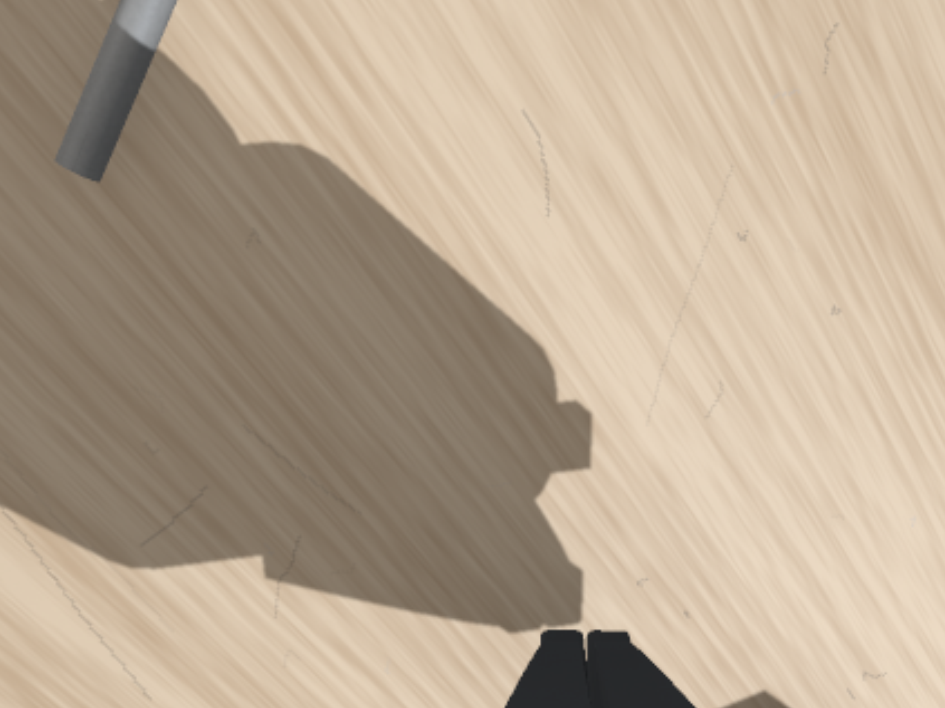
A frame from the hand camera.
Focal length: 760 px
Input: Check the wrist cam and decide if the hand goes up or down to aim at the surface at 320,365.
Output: up
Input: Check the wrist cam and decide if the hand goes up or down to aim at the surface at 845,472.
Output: up
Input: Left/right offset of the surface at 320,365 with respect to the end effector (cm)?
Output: left: 5.1
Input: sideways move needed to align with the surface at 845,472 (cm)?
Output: right: 5.9
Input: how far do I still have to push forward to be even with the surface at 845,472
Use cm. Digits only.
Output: 2.1
